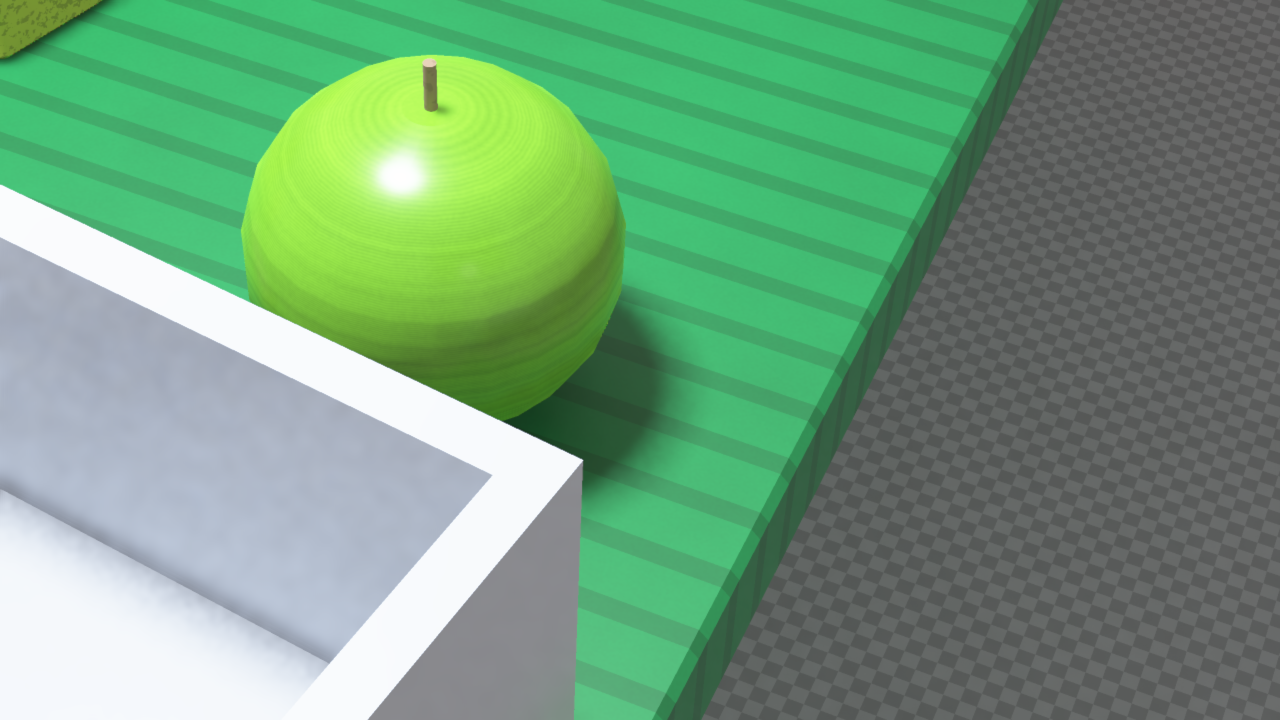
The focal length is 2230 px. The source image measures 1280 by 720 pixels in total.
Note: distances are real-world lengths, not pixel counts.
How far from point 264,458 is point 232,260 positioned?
4.57 inches

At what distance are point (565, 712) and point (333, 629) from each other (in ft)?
0.143

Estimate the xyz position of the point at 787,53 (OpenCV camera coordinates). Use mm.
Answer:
(35, -73, 529)

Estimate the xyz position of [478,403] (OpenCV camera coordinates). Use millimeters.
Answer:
(-30, 8, 410)

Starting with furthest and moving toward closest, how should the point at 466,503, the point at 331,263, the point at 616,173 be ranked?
the point at 616,173, the point at 331,263, the point at 466,503

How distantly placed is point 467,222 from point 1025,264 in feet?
4.128

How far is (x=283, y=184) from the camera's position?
15.90 inches

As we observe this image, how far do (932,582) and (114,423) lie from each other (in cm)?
106.4

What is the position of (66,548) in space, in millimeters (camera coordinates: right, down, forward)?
(-106, 35, 411)

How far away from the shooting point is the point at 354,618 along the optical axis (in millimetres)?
381

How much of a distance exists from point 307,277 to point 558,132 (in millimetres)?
53

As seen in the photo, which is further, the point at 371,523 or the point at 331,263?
the point at 331,263

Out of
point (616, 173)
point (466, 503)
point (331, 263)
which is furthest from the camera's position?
point (616, 173)

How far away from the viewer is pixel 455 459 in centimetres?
33.5

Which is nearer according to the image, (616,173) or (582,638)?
(582,638)

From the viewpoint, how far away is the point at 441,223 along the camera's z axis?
0.392 metres

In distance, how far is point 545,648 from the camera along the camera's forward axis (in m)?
0.355

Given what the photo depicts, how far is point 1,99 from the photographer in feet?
1.656

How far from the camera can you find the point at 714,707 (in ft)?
4.359

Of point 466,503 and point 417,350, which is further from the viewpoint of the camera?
point 417,350

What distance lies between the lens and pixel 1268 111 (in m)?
1.747

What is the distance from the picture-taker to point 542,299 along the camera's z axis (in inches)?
15.78

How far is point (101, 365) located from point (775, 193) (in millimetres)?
174
